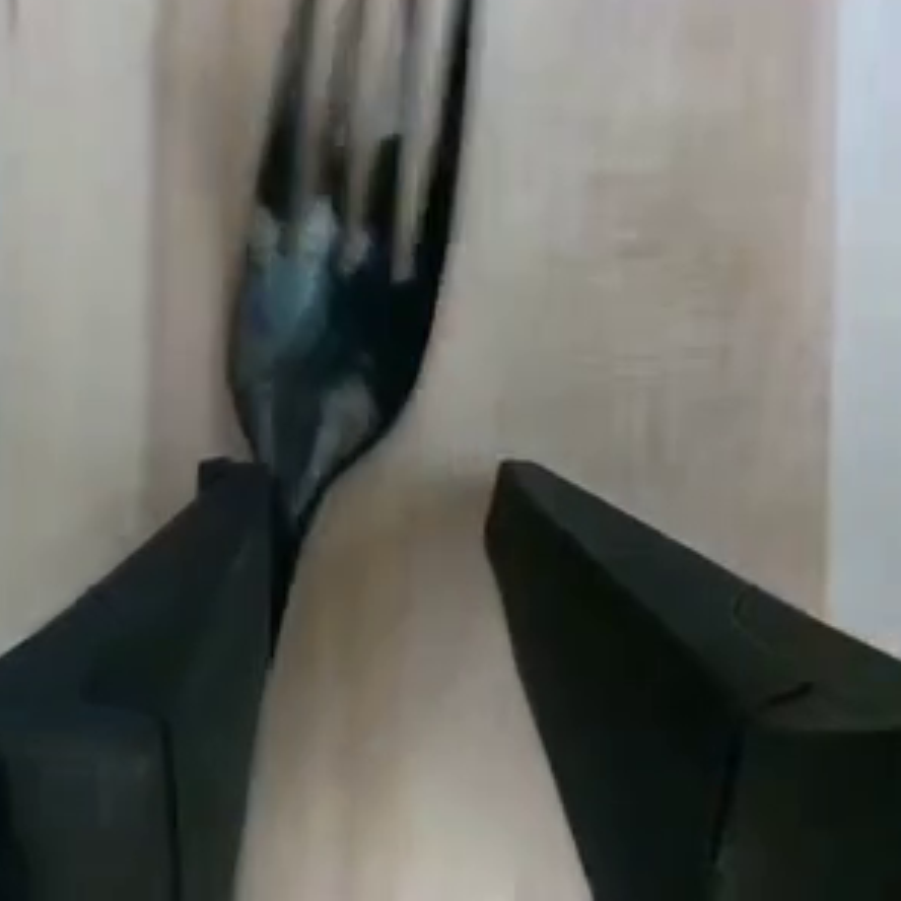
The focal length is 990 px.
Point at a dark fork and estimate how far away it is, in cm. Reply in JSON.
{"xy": [336, 308], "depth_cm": 9.7}
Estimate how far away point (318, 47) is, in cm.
9.9
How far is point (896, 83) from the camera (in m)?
0.093
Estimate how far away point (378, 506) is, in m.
0.098
